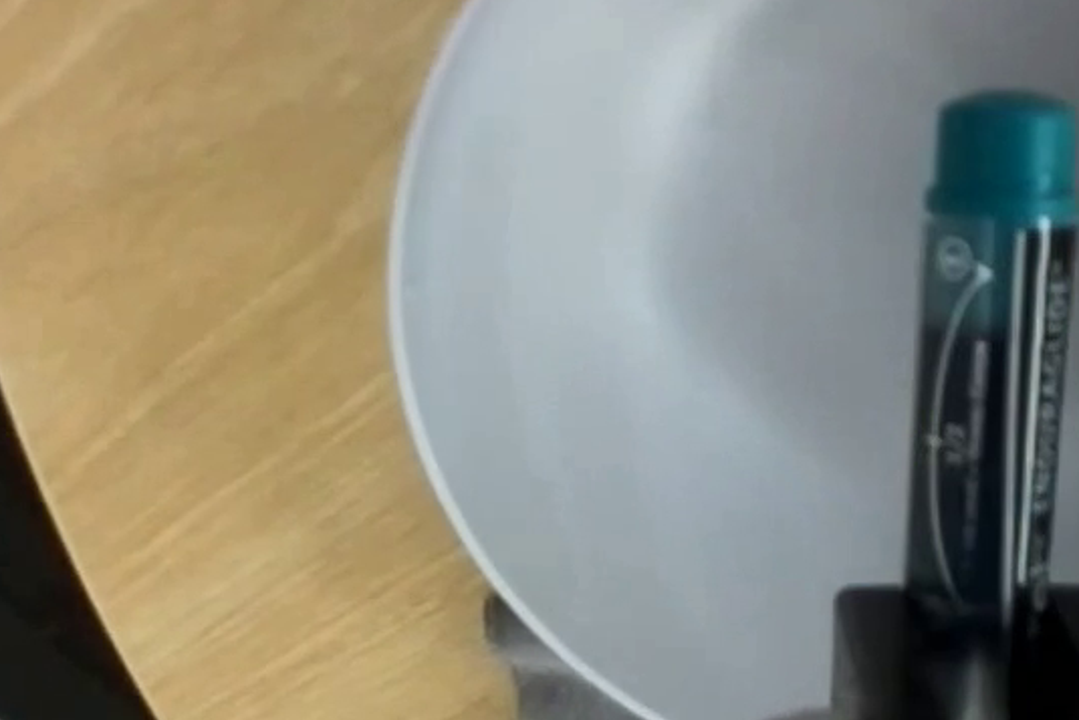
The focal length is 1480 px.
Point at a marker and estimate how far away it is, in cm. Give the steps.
Location: (1005, 208)
Endpoints: (916, 422), (1059, 430)
Span in pixels = √((1059 − 916)² + (430 − 422)²) = 143 px
Real span ≈ 1.5 cm
Depth = focal length × real span ÷ span in pixels = 1480 × 1.5 ÷ 143 = 15.5 cm
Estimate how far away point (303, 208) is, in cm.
27.4
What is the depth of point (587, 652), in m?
0.24
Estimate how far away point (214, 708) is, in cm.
35.4
